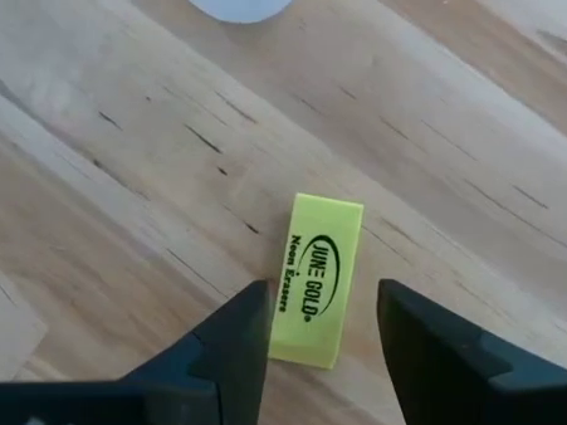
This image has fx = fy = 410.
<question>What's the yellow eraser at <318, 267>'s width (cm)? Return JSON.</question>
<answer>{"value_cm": 1.9}</answer>
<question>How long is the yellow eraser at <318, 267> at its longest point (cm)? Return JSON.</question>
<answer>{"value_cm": 4.7}</answer>
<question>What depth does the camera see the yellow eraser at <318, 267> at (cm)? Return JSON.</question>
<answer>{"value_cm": 11.5}</answer>
